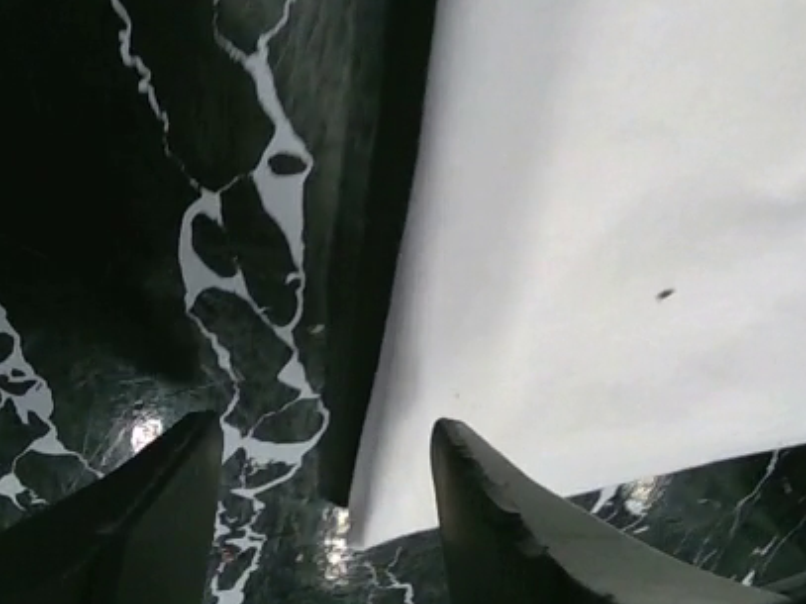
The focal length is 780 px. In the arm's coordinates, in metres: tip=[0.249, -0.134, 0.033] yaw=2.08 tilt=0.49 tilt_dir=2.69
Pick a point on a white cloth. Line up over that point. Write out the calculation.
White cloth: pixel (686, 236)
Going straight down, the gripper lands at: (289, 375)
Gap right in the picture ≈ 0.085 m
Gap up in the picture ≈ 0.025 m
Picture right, in the arm's axes = (cos(yaw), sin(yaw)) = (cos(2.08), sin(2.08)) = (-0.487, 0.873)
Picture up, in the arm's axes = (-sin(yaw), cos(yaw)) = (-0.873, -0.487)
Move = gap right × picture right + gap up × picture up = 0.085 × (-0.487, 0.873) + 0.025 × (-0.873, -0.487) = (-0.063, 0.062) m
Target = tip + move = (0.249, -0.134) + (-0.063, 0.062) = (0.186, -0.072) m
Distance to move = √((-0.063)² + 0.062²) = 0.088 m
Lined up to begin with (within 0.02 m)? 0.088 ≥ 0.02, so no
